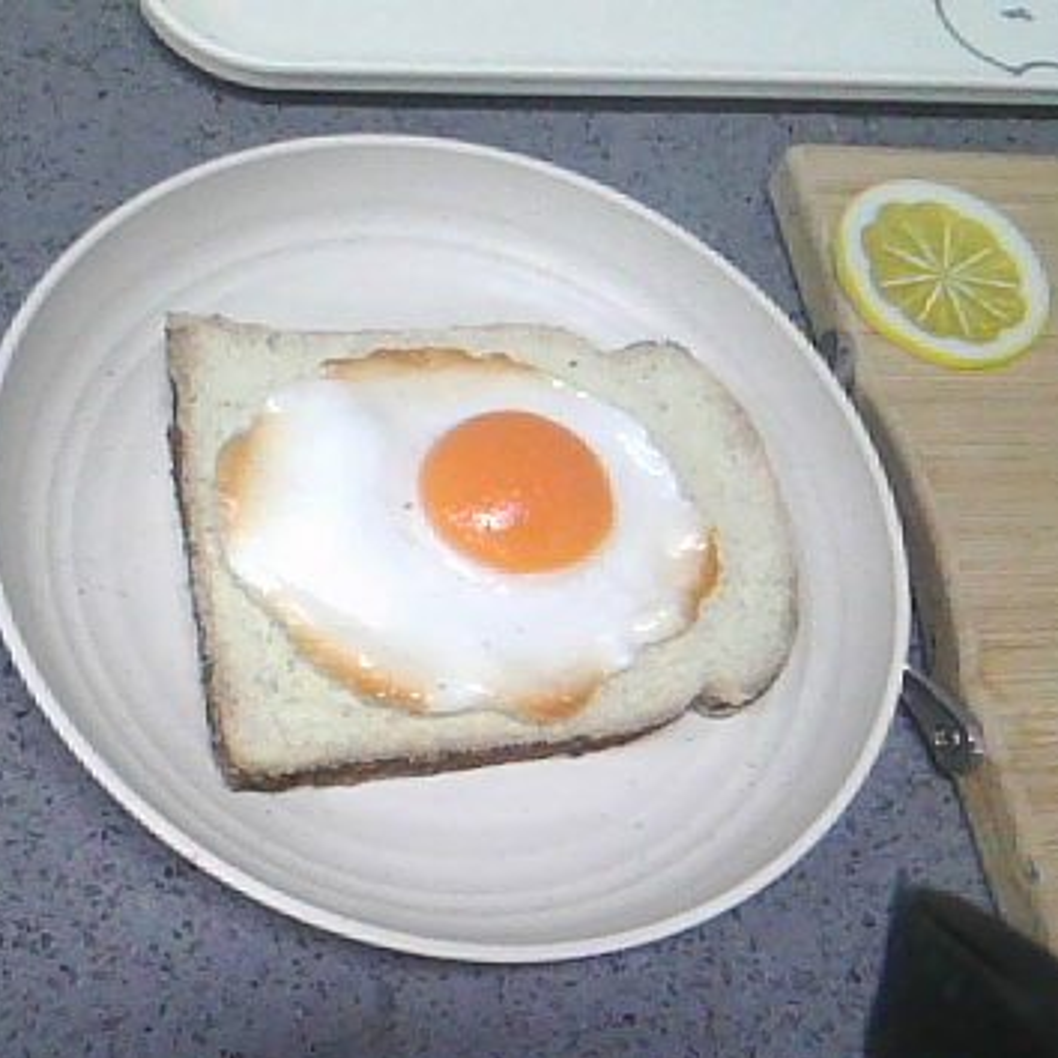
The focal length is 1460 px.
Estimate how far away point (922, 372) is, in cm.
36.9
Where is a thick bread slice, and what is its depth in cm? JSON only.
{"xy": [285, 724], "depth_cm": 28.5}
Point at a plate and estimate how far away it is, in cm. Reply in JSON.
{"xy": [560, 859], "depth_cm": 29.6}
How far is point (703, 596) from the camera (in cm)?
31.6
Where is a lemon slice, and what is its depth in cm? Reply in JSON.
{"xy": [936, 267], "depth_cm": 38.5}
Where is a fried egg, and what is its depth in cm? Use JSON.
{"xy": [458, 524], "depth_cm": 30.4}
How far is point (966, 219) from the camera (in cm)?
39.7
